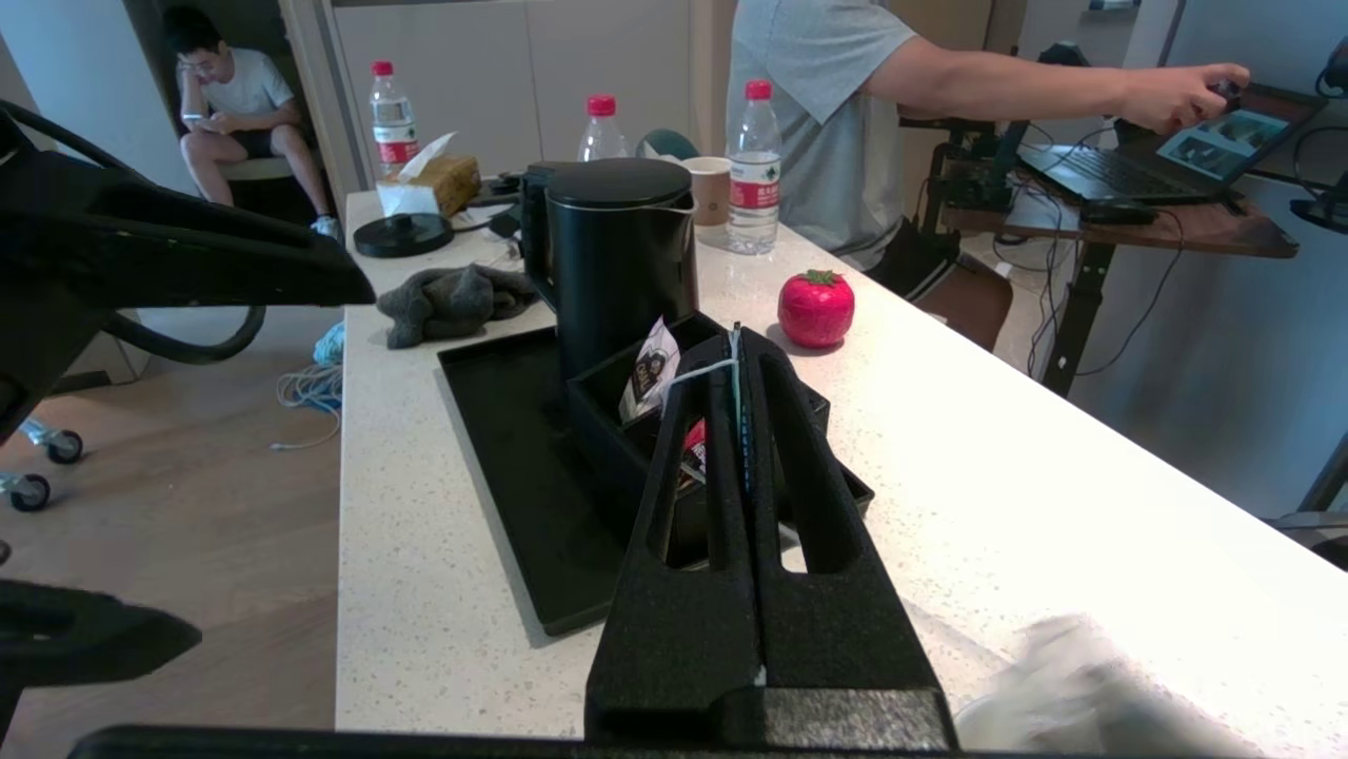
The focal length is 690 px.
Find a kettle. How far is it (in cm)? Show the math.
Pixel: (611, 267)
Edges: (601, 161), (620, 350)
Apparent span = √((620 − 601)² + (350 − 161)²) = 190 px
True span ≈ 16.4 cm
Distance = focal length × true span / apparent span = 690 × 16.4 / 190 = 59.6 cm
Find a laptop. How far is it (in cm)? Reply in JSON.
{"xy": [1172, 170], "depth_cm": 126.4}
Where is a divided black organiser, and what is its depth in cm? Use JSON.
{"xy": [563, 460], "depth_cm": 55.0}
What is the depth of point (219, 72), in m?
2.97
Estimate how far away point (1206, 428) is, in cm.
152.6
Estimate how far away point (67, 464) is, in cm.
197.8
